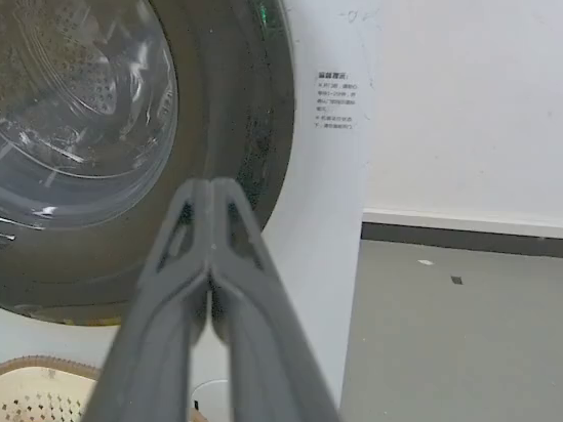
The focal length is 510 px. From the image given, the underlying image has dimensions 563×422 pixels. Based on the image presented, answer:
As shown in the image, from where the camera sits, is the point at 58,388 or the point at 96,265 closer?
the point at 96,265

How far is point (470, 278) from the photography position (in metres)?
0.984

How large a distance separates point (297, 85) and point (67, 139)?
25.8 cm

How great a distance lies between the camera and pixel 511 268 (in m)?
1.010

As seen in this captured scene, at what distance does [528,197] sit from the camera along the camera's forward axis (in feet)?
3.205

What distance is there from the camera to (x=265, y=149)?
377 mm

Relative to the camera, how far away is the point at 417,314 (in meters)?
0.896

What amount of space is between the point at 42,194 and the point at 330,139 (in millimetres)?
319

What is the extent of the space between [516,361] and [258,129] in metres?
0.640

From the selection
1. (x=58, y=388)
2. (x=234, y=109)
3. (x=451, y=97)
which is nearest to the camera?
(x=234, y=109)

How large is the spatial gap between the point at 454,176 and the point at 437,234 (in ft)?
0.405

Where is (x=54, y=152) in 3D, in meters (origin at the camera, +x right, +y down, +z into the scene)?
(-0.240, -0.062, 0.501)

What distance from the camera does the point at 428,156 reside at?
0.953m

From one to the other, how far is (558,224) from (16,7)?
96.5cm

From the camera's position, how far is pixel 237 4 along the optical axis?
33.3 cm

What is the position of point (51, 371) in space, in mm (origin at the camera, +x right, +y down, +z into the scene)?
(-265, 187, 562)

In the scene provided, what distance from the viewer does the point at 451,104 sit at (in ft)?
2.961

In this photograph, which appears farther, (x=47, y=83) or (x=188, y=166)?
(x=47, y=83)

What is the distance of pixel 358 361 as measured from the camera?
80.1cm

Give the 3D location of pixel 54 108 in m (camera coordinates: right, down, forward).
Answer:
(-0.232, -0.105, 0.480)

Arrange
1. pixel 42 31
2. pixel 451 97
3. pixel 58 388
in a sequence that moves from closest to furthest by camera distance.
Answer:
pixel 42 31
pixel 58 388
pixel 451 97

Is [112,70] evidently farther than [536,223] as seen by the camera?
No

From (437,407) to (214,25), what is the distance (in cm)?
61.5
